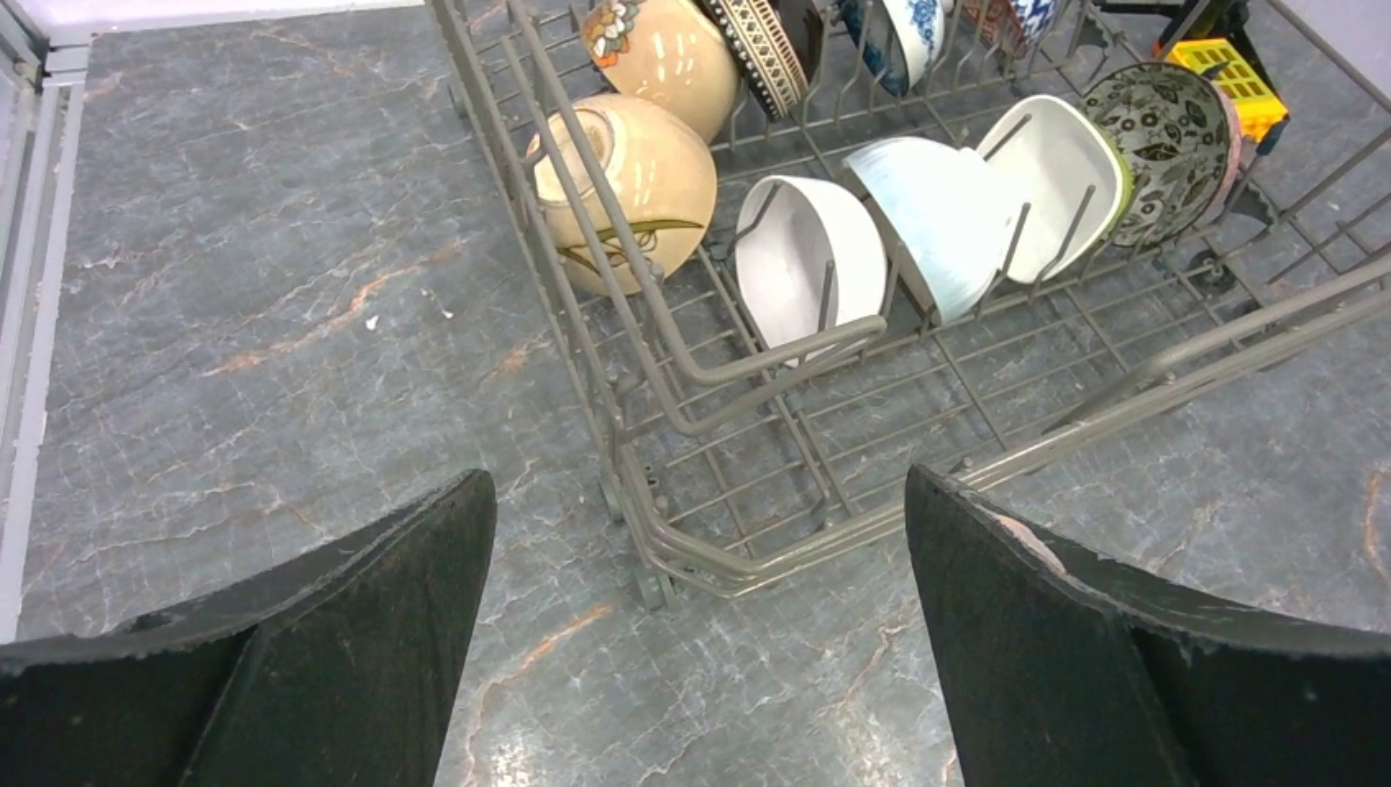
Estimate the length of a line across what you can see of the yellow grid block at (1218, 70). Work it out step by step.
Actual span ≈ 10.3 cm
Endpoints: (1189, 41), (1272, 125)
Span in pixels = sqrt((1272 - 1189)^2 + (125 - 41)^2) = 118 px
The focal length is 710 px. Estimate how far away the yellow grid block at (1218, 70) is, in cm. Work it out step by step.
Depth = focal length * actual span / span in pixels = 710 * 10.3 / 118 = 62.0 cm
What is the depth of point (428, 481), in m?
0.412
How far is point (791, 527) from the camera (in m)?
0.419
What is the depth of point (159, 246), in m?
0.469
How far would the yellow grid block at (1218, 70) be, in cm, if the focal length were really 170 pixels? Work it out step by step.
Depth = focal length * actual span / span in pixels = 170 * 10.3 / 118 = 14.8 cm
